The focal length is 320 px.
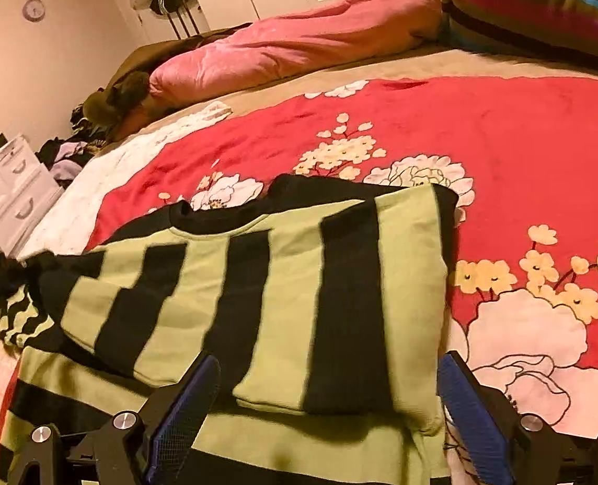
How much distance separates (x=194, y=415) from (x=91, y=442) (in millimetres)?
36

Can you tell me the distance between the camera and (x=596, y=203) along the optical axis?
0.18 meters

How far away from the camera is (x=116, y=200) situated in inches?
17.20

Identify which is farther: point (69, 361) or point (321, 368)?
point (69, 361)

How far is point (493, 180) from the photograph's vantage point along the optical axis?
0.24 meters

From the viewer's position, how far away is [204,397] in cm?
9.7

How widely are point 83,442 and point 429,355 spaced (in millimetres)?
149

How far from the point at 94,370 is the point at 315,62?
2.419 ft

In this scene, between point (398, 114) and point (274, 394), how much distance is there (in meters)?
0.35

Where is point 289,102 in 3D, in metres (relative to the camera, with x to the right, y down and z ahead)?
(-0.018, -0.231, 0.495)

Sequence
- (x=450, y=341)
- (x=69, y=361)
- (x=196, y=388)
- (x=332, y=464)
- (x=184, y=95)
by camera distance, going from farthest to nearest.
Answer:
(x=184, y=95) → (x=69, y=361) → (x=450, y=341) → (x=332, y=464) → (x=196, y=388)

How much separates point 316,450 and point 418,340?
75 mm

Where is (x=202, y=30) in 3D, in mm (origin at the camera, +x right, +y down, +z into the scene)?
(-1013, -2165, 2639)

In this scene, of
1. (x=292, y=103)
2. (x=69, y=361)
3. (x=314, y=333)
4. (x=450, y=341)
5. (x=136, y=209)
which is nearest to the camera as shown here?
(x=450, y=341)

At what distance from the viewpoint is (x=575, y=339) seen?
122 mm

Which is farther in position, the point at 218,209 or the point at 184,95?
the point at 184,95

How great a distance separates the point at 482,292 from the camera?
171 millimetres

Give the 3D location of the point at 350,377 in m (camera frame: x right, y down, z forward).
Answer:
(0.025, 0.067, 0.149)

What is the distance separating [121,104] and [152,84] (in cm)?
12.9

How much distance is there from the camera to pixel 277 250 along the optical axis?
0.25 m

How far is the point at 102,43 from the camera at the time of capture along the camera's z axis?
214.8 cm

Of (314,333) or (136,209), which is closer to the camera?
(314,333)

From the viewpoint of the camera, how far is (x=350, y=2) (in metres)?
0.64
